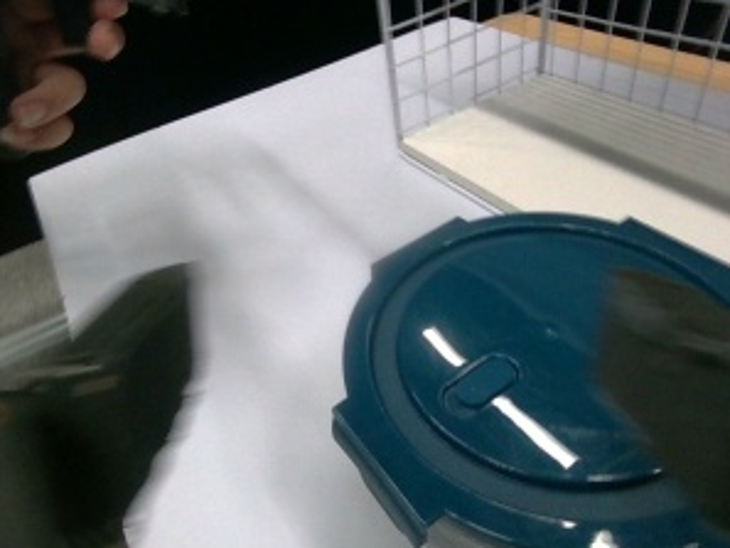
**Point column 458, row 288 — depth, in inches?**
about 8.3 in

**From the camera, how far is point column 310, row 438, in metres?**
about 0.249 m

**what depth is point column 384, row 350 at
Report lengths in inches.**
about 7.7 in

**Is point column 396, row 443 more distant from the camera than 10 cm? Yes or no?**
yes

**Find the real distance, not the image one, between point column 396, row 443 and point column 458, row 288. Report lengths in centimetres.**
about 6.9 cm

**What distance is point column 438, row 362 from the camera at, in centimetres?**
about 18.7 cm

